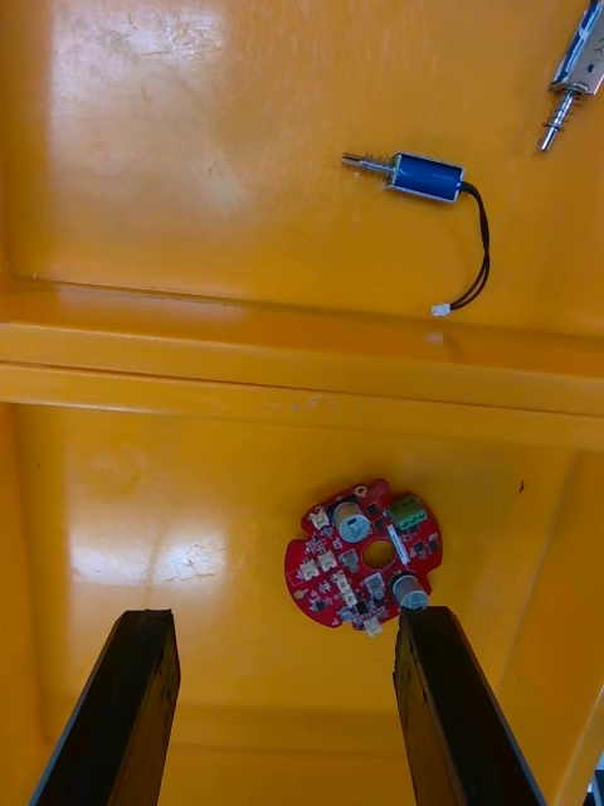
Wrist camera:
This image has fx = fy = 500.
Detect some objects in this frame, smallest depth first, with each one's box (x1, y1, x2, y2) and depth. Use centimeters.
- blue solenoid: [342, 152, 491, 316], 21.0 cm
- red circuit board: [284, 480, 443, 635], 27.5 cm

